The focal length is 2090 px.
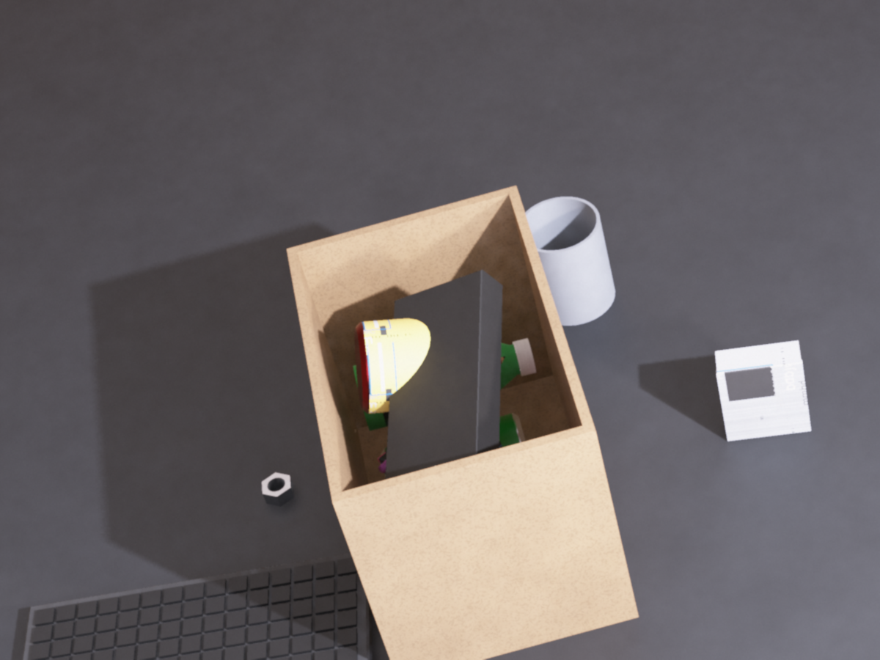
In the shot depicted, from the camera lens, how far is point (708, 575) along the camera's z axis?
1693 mm

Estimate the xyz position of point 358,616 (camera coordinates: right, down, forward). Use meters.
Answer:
(-0.067, 0.236, 1.721)

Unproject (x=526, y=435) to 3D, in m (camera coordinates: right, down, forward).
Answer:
(0.077, 0.093, 1.845)

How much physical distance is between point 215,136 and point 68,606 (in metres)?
0.66

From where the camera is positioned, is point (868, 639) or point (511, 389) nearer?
point (868, 639)

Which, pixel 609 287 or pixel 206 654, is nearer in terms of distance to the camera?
pixel 206 654

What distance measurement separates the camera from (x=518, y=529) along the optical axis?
5.202ft

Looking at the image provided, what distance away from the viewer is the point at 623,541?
1.74 meters

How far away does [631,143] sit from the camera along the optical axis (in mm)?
2113

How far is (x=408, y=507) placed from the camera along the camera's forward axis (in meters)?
1.55

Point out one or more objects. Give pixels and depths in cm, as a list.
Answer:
- box (449, 377): 162.8 cm
- nut (280, 494): 184.1 cm

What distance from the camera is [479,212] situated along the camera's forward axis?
1754 mm

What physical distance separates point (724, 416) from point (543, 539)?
253mm

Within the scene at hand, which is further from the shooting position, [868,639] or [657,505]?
[657,505]

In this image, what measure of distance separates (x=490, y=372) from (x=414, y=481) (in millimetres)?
135

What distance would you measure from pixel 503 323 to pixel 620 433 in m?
0.14

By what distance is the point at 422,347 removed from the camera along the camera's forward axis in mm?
1657

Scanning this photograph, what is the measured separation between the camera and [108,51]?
243.7 centimetres
